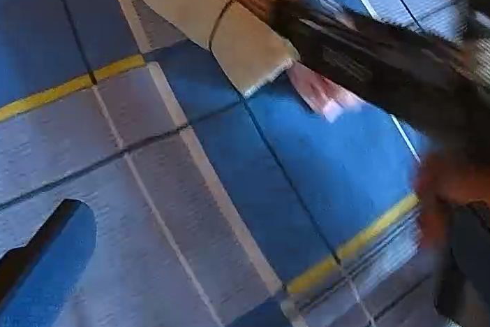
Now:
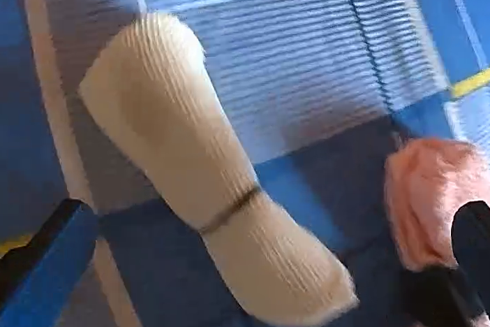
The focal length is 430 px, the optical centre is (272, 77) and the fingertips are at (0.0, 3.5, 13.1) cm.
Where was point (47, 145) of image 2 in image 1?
[122, 19]
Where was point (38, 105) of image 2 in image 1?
[114, 1]
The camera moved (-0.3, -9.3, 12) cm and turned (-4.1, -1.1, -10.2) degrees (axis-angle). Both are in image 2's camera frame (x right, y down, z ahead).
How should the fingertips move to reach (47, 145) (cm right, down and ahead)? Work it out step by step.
Match in image 1: (122, 19)
Lens distortion: too large to triangulate
Depth ≈ 13.0 cm
Right of the camera ≈ -7.6 cm
Down from the camera ≈ 2.3 cm
From the fingertips = (right, down, depth) − fingertips = (-7.6, 2.3, 13.0) − (0.0, 3.5, 13.1) = (-7.6, -1.2, -0.1) cm
Between the fingers? no
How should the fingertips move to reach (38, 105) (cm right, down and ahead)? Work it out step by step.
Match in image 1: (114, 1)
Lens distortion: too large to triangulate
Depth ≈ 13.2 cm
Right of the camera ≈ -8.1 cm
Down from the camera ≈ 1.0 cm
From the fingertips = (right, down, depth) − fingertips = (-8.1, 1.0, 13.2) − (0.0, 3.5, 13.1) = (-8.1, -2.5, 0.1) cm
Between the fingers? no
